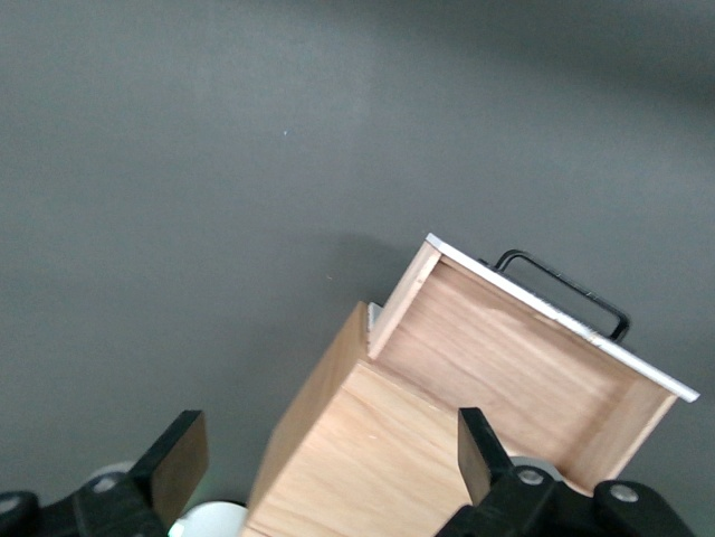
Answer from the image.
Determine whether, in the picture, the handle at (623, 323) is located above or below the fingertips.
Above.

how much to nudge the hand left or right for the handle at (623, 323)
Right 30.6 cm.

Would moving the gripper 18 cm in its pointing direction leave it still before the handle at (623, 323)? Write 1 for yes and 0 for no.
1

